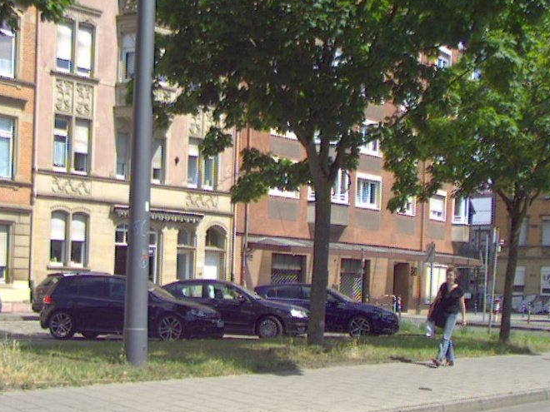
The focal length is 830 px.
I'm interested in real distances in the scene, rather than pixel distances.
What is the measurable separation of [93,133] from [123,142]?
5.14ft

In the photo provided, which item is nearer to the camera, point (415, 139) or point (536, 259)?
point (415, 139)

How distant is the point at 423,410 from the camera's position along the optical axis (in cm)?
1054

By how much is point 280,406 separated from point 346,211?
32.4 m

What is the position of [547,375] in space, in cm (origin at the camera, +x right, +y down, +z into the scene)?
(453, 279, 1468)

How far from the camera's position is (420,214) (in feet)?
158

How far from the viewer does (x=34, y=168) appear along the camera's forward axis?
2964 cm

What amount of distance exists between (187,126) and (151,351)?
72.2ft

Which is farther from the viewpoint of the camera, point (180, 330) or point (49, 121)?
point (49, 121)

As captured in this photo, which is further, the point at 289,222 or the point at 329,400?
the point at 289,222

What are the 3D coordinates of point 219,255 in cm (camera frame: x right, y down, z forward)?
(-246, 209, 3646)

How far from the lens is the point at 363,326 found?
2184 centimetres

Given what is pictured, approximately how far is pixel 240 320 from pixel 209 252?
1679 centimetres

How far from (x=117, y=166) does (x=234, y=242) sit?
6431 mm

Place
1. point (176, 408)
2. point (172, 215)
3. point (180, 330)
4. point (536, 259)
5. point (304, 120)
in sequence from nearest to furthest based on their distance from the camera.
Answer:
point (176, 408) → point (304, 120) → point (180, 330) → point (172, 215) → point (536, 259)

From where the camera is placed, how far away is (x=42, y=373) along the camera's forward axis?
10.1m

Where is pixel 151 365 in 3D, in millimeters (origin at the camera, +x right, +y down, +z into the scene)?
(-1788, 2224, 11742)

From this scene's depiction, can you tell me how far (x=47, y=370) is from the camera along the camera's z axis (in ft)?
33.4

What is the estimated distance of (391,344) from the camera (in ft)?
58.6

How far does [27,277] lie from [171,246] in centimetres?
678

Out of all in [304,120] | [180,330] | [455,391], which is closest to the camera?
[455,391]

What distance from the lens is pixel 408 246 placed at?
4694 cm

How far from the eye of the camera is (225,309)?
1950 cm
